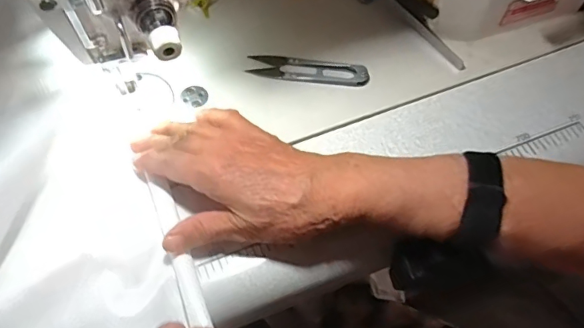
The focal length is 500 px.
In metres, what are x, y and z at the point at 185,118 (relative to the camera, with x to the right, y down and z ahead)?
(-0.086, -0.037, 0.402)

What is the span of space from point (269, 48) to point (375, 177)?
178mm

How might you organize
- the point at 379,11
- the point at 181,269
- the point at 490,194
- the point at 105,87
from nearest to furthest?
the point at 490,194
the point at 181,269
the point at 105,87
the point at 379,11

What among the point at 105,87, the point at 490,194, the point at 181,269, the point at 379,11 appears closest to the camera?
the point at 490,194

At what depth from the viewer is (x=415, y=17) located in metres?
0.440

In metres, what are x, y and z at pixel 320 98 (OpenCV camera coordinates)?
(0.024, -0.055, 0.424)

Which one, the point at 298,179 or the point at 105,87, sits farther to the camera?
the point at 105,87

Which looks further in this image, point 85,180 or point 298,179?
point 85,180

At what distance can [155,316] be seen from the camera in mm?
321

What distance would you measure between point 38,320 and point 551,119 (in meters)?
0.396

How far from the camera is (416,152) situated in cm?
39.0

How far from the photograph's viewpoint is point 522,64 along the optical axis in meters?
0.427

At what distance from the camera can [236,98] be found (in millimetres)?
420

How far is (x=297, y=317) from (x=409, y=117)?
0.573m

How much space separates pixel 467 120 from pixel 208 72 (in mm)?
215

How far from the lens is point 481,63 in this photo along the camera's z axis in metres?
0.432

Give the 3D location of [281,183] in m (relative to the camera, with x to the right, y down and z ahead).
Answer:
(-0.007, 0.012, 0.318)

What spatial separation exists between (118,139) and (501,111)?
0.302 m

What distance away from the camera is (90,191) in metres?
0.353

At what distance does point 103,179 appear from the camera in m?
0.361

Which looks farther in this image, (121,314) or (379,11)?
(379,11)

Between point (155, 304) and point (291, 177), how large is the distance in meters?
0.123

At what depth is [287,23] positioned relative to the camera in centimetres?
44.6
